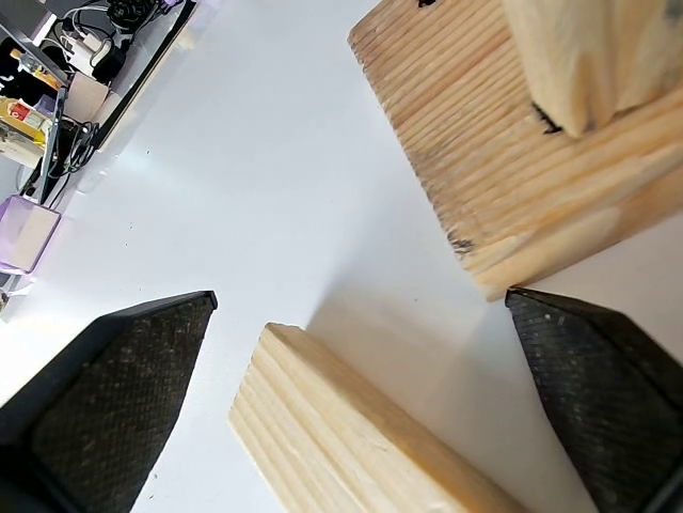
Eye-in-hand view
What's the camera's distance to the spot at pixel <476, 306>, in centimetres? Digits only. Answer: 9.8
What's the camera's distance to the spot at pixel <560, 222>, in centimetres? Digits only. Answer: 7.1
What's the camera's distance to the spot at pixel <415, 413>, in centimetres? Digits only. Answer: 9.8
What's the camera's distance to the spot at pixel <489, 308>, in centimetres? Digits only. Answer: 9.6
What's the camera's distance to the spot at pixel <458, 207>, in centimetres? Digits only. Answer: 8.3
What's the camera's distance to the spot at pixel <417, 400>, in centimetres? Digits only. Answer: 9.8
